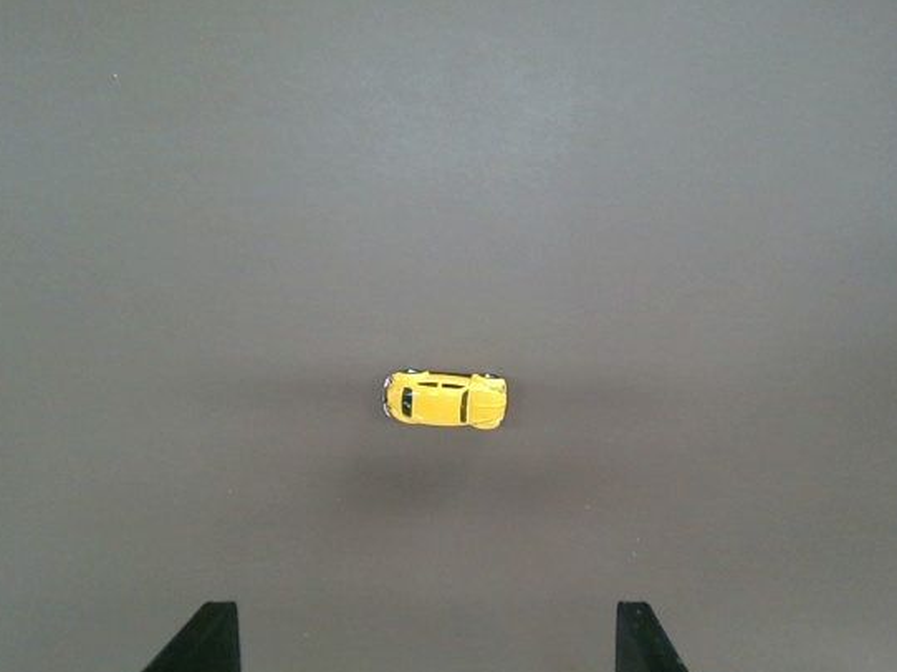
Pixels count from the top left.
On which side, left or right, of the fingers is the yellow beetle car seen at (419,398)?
left

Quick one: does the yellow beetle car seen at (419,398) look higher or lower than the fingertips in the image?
higher

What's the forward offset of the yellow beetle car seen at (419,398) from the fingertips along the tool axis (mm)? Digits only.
393

